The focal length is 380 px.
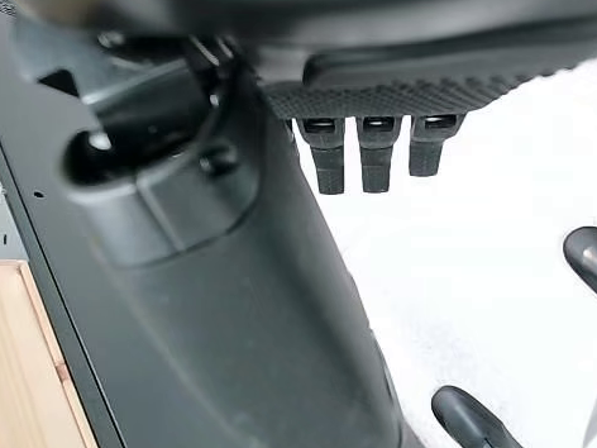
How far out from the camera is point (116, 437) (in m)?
0.352

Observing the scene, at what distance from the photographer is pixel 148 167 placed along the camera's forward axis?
5.4cm

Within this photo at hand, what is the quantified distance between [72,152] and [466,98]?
7.0 cm

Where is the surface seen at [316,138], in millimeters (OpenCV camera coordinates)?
(6, -30, 131)

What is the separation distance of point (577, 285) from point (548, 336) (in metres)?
0.080

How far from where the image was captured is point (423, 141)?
14.1cm

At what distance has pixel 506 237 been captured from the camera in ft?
1.760

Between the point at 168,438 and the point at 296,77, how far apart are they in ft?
1.320

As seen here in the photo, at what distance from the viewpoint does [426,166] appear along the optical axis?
0.520 ft

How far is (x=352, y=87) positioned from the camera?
71 mm

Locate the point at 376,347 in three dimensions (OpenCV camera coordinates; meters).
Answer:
(0.017, 0.027, 0.084)

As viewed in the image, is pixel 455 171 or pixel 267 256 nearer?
pixel 267 256

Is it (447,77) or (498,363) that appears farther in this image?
(498,363)

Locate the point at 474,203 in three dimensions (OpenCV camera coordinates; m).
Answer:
(0.267, -0.033, 0.560)

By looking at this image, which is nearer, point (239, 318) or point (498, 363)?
point (239, 318)

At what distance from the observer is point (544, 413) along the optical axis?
0.504m

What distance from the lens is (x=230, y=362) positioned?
63 millimetres

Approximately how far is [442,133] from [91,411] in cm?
38.1

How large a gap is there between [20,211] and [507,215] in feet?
2.059

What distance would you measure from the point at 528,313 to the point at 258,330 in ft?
1.887

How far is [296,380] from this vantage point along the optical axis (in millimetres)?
68
